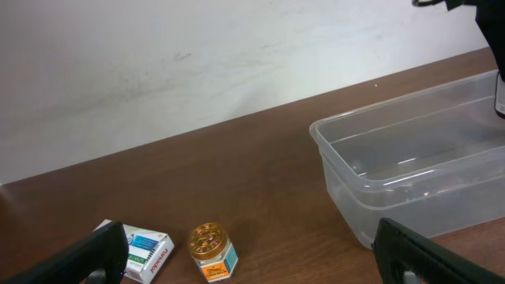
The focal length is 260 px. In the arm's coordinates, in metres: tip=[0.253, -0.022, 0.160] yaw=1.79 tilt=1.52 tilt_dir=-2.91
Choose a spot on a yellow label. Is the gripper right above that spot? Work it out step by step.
Yellow label: at (216, 271)
Where the gripper would land: below the picture
Offset right in the picture: about -0.074 m
Offset up in the picture: about 0.097 m
Picture right, in the arm's axes = (cos(yaw), sin(yaw)) = (cos(1.79), sin(1.79)) = (-0.217, 0.976)
Picture up, in the arm's axes = (-sin(yaw), cos(yaw)) = (-0.976, -0.217)
Move = offset right * picture right + offset up * picture up = -0.074 * (-0.217, 0.976) + 0.097 * (-0.976, -0.217) = (-0.079, -0.093) m
Goal = tip + move = (0.253, -0.022) + (-0.079, -0.093) = (0.174, -0.115) m
Distance to move = sqrt((-0.079)^2 + (-0.093)^2) = 0.122 m
Lined up (within 0.02 m)? 0.122 >= 0.02, so no
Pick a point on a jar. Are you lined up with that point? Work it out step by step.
Jar: at (213, 252)
Where the gripper would land: below the picture
Offset right in the picture: about -0.069 m
Offset up in the picture: about 0.099 m
Picture right, in the arm's axes = (cos(yaw), sin(yaw)) = (cos(1.79), sin(1.79)) = (-0.217, 0.976)
Picture up, in the arm's axes = (-sin(yaw), cos(yaw)) = (-0.976, -0.217)
Move = offset right * picture right + offset up * picture up = -0.069 * (-0.217, 0.976) + 0.099 * (-0.976, -0.217) = (-0.082, -0.089) m
Goal = tip + move = (0.253, -0.022) + (-0.082, -0.089) = (0.171, -0.111) m
Distance to move = sqrt((-0.082)^2 + (-0.089)^2) = 0.121 m
Lined up (within 0.02 m)? 0.121 >= 0.02, so no
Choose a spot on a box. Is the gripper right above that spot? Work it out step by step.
Box: at (150, 243)
Where the gripper would land: below the picture
Offset right in the picture: about -0.158 m
Offset up in the picture: about 0.138 m
Picture right, in the arm's axes = (cos(yaw), sin(yaw)) = (cos(1.79), sin(1.79)) = (-0.217, 0.976)
Picture up, in the arm's axes = (-sin(yaw), cos(yaw)) = (-0.976, -0.217)
Move = offset right * picture right + offset up * picture up = -0.158 * (-0.217, 0.976) + 0.138 * (-0.976, -0.217) = (-0.100, -0.184) m
Goal = tip + move = (0.253, -0.022) + (-0.100, -0.184) = (0.153, -0.206) m
Distance to move = sqrt((-0.100)^2 + (-0.184)^2) = 0.209 m
Lined up (within 0.02 m)? 0.209 >= 0.02, so no
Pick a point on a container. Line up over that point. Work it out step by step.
Container: at (413, 149)
Where the gripper would land: below the picture
Offset right in the picture: about 0.190 m
Offset up in the picture: about 0.233 m
Picture right, in the arm's axes = (cos(yaw), sin(yaw)) = (cos(1.79), sin(1.79)) = (-0.217, 0.976)
Picture up, in the arm's axes = (-sin(yaw), cos(yaw)) = (-0.976, -0.217)
Move = offset right * picture right + offset up * picture up = 0.190 * (-0.217, 0.976) + 0.233 * (-0.976, -0.217) = (-0.269, 0.135) m
Goal = tip + move = (0.253, -0.022) + (-0.269, 0.135) = (-0.016, 0.113) m
Distance to move = sqrt((-0.269)^2 + 0.135^2) = 0.301 m
Lined up before the move (within 0.02 m)? 0.301 >= 0.02, so no
